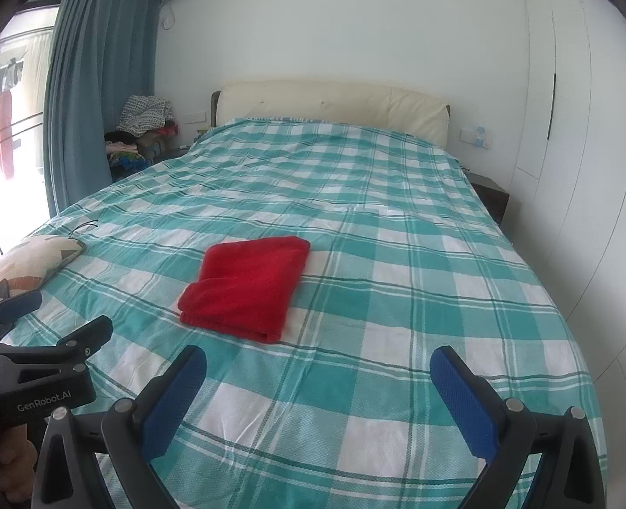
In terms of distance to the camera, between point [304, 81] and point [317, 404] the larger belongs to point [304, 81].
Of the two, point [379, 169] and point [267, 401], the one nearest the camera is point [267, 401].
Checking point [462, 251] against point [308, 392], the one with less depth is point [308, 392].
Point [222, 150] appears at a camera distance of 145.6 cm.
From point [462, 251] to point [304, 81] it is 157.9 cm.
